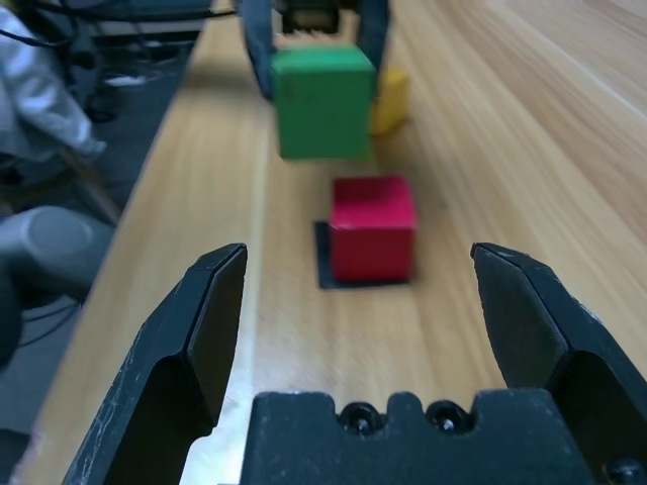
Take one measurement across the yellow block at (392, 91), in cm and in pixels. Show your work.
Physical size: about 4.8 cm
Edges: (386, 131), (396, 67)
Size in pixels = sqrt((396 - 386)^2 + (131 - 67)^2) = 65 px
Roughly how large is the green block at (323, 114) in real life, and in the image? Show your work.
Physical size: about 5.0 cm
Edges: (322, 46), (325, 156)
Size in pixels = sqrt((325 - 322)^2 + (156 - 46)^2) = 110 px
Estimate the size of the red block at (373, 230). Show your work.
Physical size: about 5.3 cm
Edges: (371, 178), (375, 280)
Size in pixels = sqrt((375 - 371)^2 + (280 - 178)^2) = 102 px
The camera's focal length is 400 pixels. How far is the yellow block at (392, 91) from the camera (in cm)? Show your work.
Distance = focal length * physical size / size in pixels = 400 * 4.8 / 65 = 29.5 cm
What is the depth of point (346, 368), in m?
0.17
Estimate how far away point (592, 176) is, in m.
0.27
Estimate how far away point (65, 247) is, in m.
0.41
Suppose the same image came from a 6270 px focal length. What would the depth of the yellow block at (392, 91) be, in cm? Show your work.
Distance = focal length * physical size / size in pixels = 6270 * 4.8 / 65 = 463.0 cm
